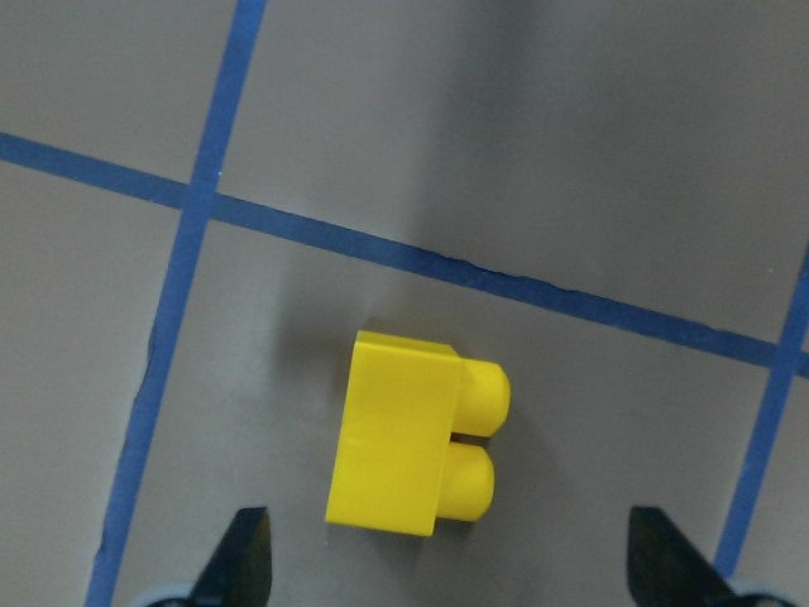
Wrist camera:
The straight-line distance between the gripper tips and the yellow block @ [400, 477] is 2.7 centimetres.
